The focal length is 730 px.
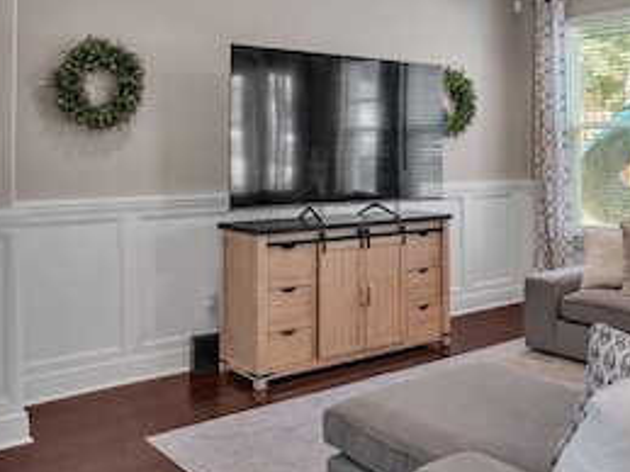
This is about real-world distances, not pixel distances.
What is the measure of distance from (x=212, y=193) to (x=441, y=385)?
7.92ft

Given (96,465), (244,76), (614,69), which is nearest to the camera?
(96,465)

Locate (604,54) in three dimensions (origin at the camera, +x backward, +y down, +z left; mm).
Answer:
(-5581, -1452, -2321)

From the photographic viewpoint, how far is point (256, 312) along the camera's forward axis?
4.18 meters

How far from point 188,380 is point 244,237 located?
90cm

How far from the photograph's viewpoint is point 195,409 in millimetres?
3897

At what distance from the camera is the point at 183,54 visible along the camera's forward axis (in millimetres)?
4473

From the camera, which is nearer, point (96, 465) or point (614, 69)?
point (96, 465)

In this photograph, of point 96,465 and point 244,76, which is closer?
point 96,465

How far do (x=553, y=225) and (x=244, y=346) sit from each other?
2961 millimetres

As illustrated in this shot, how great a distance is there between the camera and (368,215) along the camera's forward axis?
16.7ft

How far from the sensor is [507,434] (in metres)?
2.18

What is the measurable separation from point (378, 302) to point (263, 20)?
6.47 ft

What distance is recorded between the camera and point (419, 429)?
2.27 meters

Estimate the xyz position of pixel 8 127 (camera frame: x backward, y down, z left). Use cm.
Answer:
(-351, -51, 139)

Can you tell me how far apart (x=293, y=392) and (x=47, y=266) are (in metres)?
1.49

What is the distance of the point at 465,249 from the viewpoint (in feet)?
19.6

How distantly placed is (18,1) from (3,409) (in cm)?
207

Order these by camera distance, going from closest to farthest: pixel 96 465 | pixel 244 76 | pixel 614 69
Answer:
pixel 96 465 → pixel 244 76 → pixel 614 69

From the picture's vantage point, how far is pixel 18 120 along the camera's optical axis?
4007mm

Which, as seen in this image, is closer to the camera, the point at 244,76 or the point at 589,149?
the point at 244,76

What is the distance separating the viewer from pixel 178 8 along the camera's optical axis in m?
4.43

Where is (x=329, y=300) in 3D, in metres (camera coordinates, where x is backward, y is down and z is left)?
(-4.42, 0.38, -0.10)
